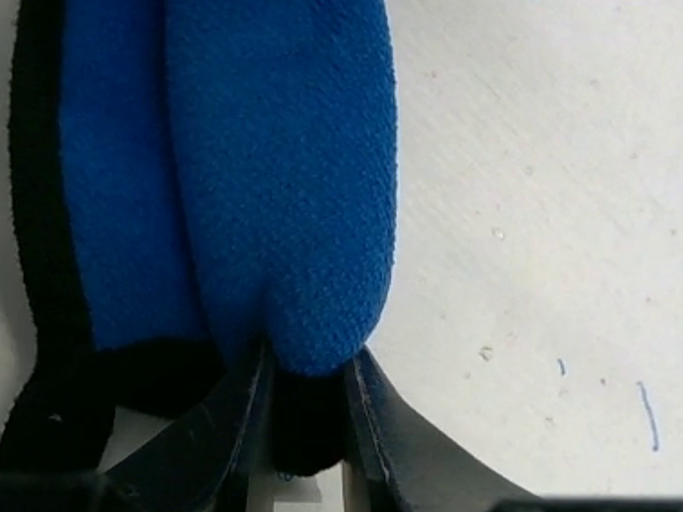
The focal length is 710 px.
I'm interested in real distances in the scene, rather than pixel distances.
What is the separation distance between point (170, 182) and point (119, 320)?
0.100ft

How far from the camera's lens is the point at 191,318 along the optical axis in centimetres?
14.8

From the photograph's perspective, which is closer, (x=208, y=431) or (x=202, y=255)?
(x=208, y=431)

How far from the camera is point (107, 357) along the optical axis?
5.67 inches

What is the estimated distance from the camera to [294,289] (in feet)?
0.448

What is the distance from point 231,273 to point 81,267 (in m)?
0.033

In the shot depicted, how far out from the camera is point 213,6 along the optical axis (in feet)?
0.475

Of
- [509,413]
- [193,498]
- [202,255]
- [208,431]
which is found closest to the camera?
[193,498]

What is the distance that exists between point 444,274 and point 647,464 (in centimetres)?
10.3

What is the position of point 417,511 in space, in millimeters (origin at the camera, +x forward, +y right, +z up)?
(68, 7, -25)

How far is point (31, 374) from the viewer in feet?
0.468

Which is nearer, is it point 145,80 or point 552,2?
point 145,80

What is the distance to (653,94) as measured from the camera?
26.2 centimetres

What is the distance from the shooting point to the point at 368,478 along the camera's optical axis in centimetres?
8.2

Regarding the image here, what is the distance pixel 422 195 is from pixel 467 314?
0.119 ft

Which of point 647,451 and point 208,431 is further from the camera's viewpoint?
point 647,451

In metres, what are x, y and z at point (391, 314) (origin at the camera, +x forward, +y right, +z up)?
(0.191, 0.013, -0.016)

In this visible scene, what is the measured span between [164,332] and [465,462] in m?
0.079

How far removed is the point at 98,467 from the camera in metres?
0.145

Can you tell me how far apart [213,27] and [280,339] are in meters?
0.065

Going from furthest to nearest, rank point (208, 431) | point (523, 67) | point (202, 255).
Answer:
point (523, 67), point (202, 255), point (208, 431)

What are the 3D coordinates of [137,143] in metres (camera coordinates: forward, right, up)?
(0.149, -0.043, 0.024)

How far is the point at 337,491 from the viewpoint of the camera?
0.176m
